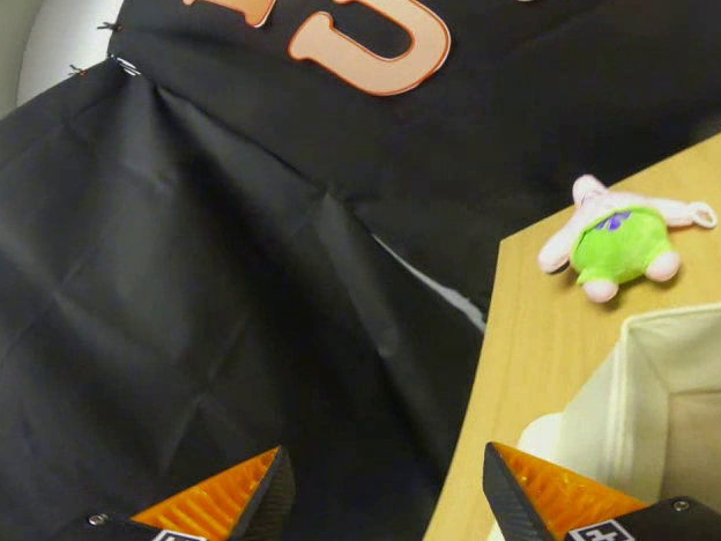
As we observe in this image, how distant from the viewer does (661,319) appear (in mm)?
211

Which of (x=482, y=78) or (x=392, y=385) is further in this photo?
(x=392, y=385)

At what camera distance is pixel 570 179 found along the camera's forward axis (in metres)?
0.688

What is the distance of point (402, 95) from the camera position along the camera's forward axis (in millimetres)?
696

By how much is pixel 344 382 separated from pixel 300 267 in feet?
1.066

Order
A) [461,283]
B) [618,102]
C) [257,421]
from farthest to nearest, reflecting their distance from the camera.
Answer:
1. [461,283]
2. [257,421]
3. [618,102]

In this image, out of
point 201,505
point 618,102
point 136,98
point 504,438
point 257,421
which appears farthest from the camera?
point 136,98

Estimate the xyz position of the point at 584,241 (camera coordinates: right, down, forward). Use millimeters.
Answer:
(287, -49, 429)

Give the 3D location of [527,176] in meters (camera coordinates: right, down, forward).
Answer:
(0.352, -0.237, 0.733)

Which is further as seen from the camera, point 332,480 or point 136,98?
point 136,98

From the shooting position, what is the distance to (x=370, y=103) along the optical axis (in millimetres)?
740

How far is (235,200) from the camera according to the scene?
85.6cm

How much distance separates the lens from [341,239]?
0.933m

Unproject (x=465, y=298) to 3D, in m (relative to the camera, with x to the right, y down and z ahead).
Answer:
(0.317, 0.096, 1.117)

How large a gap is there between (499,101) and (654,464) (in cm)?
69.7

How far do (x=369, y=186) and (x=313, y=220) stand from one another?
0.550 feet

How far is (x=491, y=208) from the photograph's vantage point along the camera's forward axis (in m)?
0.844

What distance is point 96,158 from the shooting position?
0.689 m

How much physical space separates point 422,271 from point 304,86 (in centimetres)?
67.3

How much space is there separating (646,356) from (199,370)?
69.0 centimetres

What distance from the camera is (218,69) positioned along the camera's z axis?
30.04 inches

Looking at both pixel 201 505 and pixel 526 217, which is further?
pixel 526 217

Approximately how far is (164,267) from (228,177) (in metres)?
0.310
